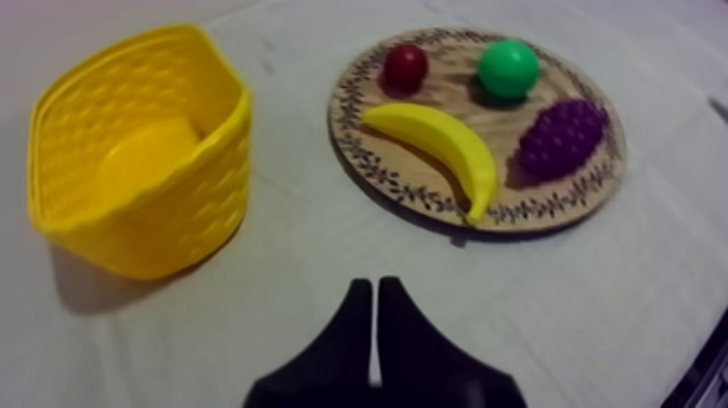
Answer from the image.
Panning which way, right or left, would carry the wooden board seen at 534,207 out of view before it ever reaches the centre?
left
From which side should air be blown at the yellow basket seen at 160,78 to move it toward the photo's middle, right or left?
left
